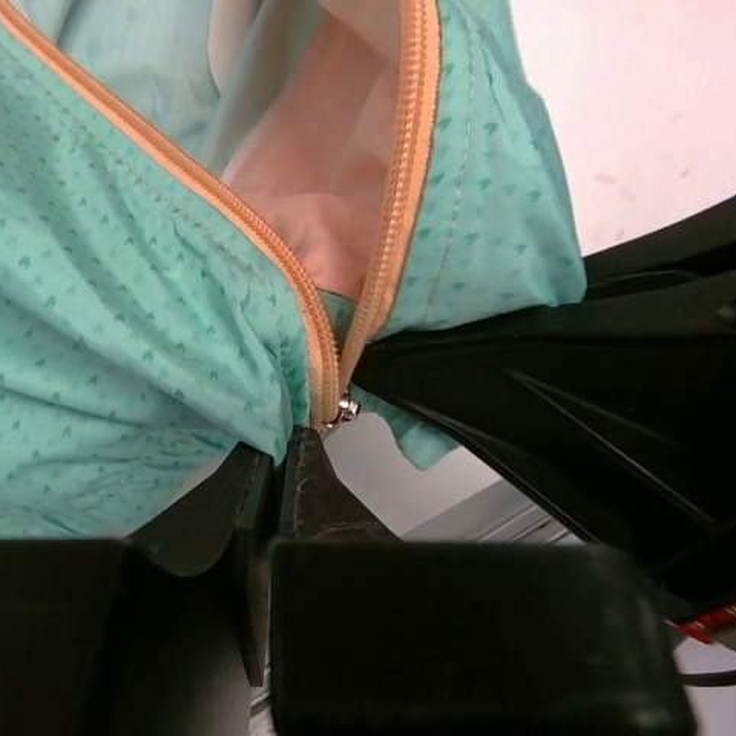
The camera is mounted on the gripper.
### How far forward along the gripper's axis does the teal fabric at (57,333) sit relative to the gripper's fingertips? No need to be exact.
The teal fabric at (57,333) lies ahead of the gripper tips, along the gripper axis, by 2 cm.

### Say whether the arm needs to shift left or right to align with the teal fabric at (57,333).
To line up with the teal fabric at (57,333), the gripper must shift left.

### Whether the orange zipper at (333,407) is to the gripper's right.
Yep.

